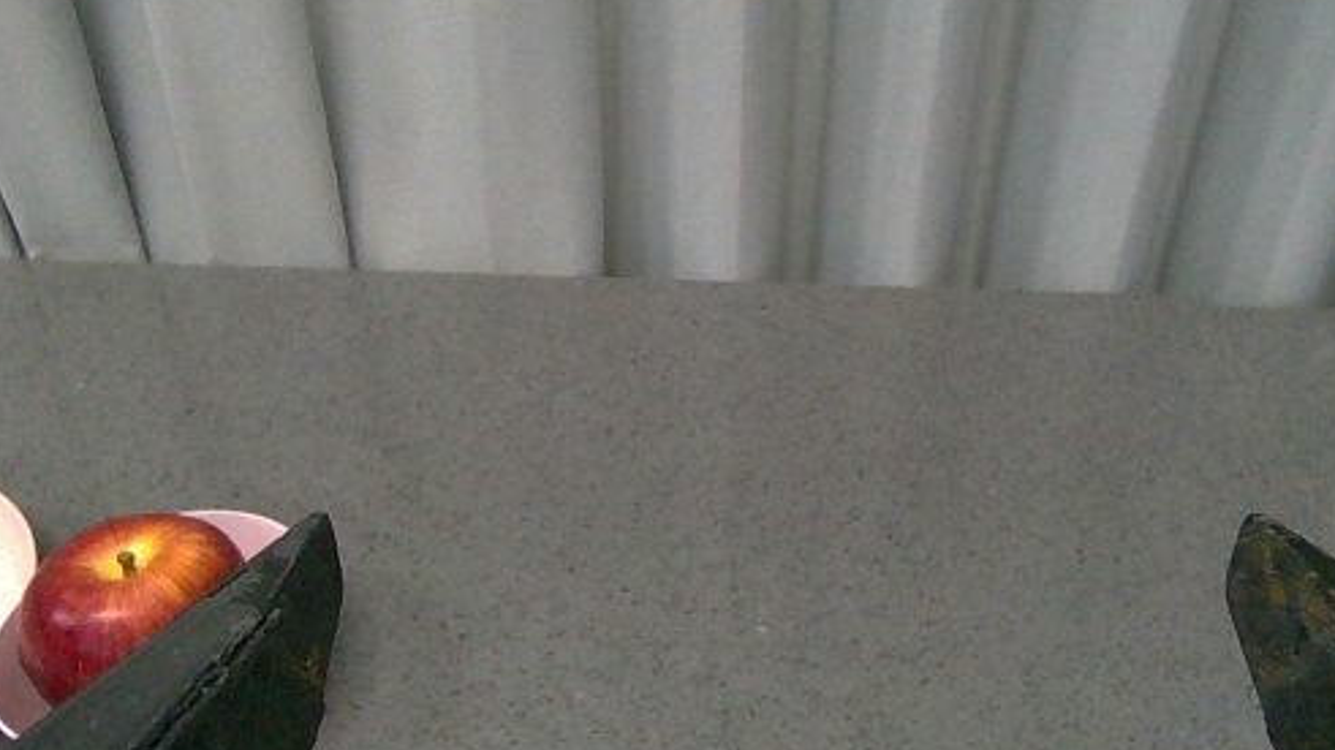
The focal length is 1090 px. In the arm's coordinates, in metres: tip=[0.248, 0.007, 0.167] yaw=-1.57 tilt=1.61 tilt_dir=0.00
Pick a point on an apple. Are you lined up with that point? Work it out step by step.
Apple: at (118, 593)
Going straight down, the gripper lands: below the picture
Error right in the picture: about -0.208 m
Error up in the picture: about 0.207 m
Picture right, in the arm's axes = (cos(yaw), sin(yaw)) = (cos(-1.57), sin(-1.57)) = (0.001, -1.000)
Picture up, in the arm's axes = (-sin(yaw), cos(yaw)) = (1.000, 0.001)
Move = error right * picture right + error up * picture up = -0.208 * (0.001, -1.000) + 0.207 * (1.000, 0.001) = (0.207, 0.208) m
New position = tip + move = (0.248, 0.007) + (0.207, 0.208) = (0.455, 0.215) m
Distance to move = sqrt(0.207^2 + 0.208^2) = 0.293 m
Lined up (within 0.02 m)? 0.293 >= 0.02, so no
